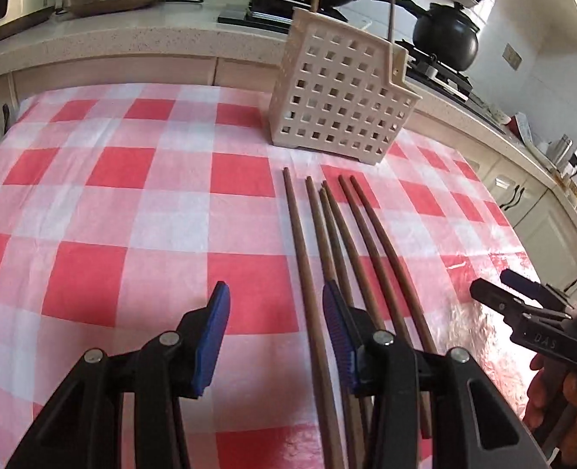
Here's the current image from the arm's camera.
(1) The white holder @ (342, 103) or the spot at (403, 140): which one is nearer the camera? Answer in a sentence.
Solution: Looking at the white holder @ (342, 103) and the spot at (403, 140), what sits nearer the lens is the white holder @ (342, 103).
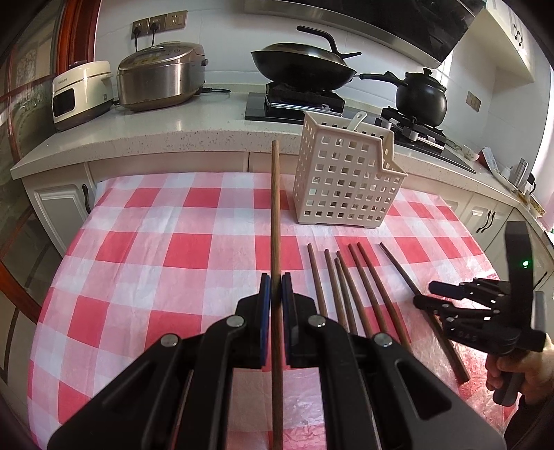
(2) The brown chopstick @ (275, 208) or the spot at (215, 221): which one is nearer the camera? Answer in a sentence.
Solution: Looking at the brown chopstick @ (275, 208) and the spot at (215, 221), what sits nearer the lens is the brown chopstick @ (275, 208).
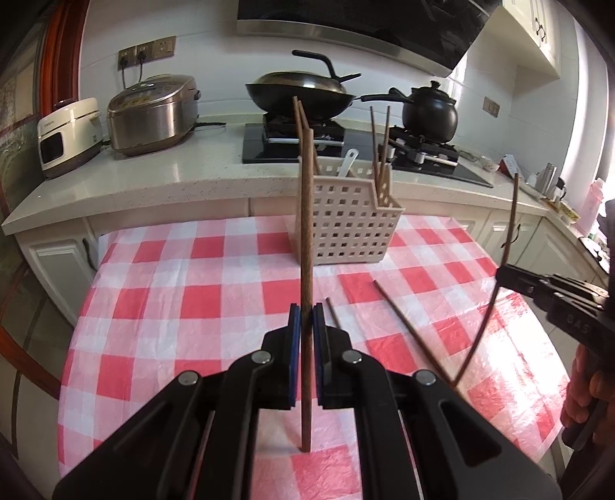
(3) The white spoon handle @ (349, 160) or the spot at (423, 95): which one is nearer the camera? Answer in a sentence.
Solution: Looking at the white spoon handle @ (349, 160) and the spot at (423, 95), what sits nearer the lens is the white spoon handle @ (349, 160).
